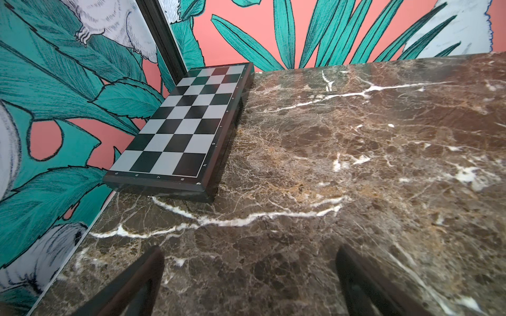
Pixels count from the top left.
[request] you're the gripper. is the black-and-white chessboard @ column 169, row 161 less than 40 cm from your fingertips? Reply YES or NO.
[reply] YES
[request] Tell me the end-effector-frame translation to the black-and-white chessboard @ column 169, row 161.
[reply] left by 9.8 cm, then down by 2.1 cm, then forward by 13.1 cm
